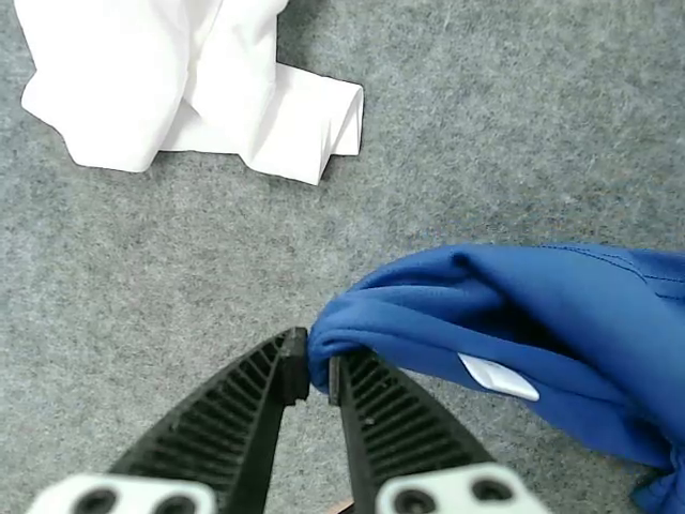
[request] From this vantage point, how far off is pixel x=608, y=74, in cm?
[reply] Approx. 19.9 cm.
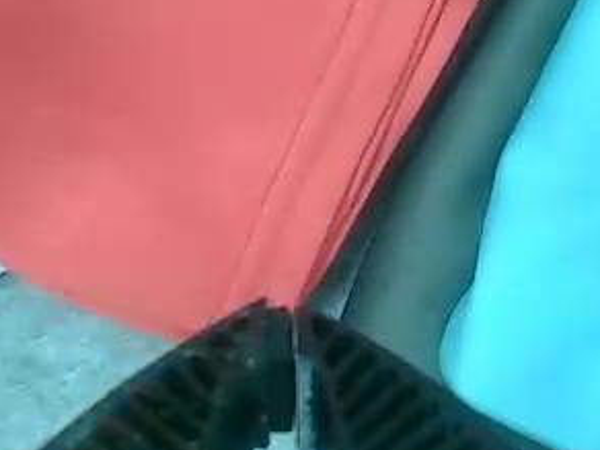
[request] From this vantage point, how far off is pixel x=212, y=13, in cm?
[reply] Approx. 22.3 cm.
